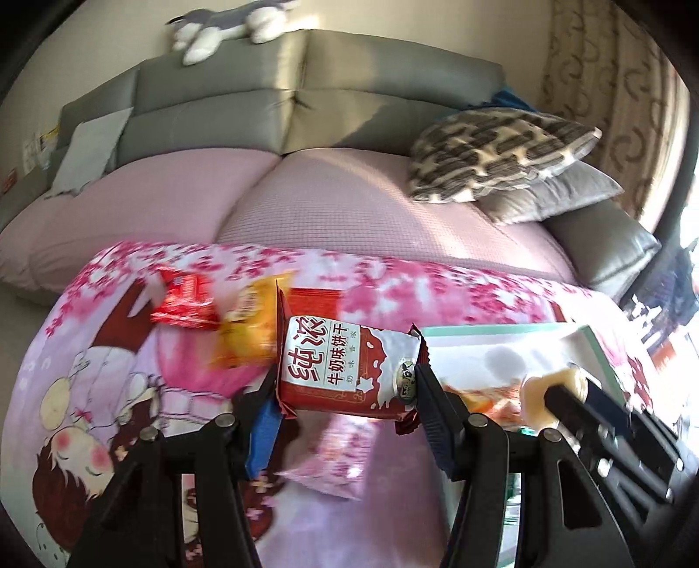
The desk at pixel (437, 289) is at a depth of 32.7cm.
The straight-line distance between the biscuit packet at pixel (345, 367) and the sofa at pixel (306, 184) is 48.4cm.
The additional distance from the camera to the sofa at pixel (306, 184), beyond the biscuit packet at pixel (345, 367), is 39.7cm.
